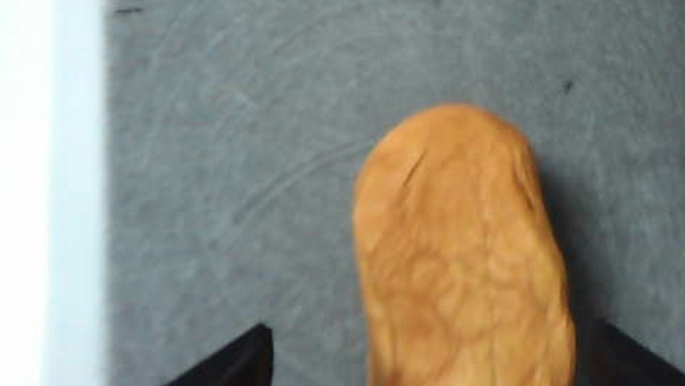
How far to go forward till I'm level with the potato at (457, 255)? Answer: 0.026 meters
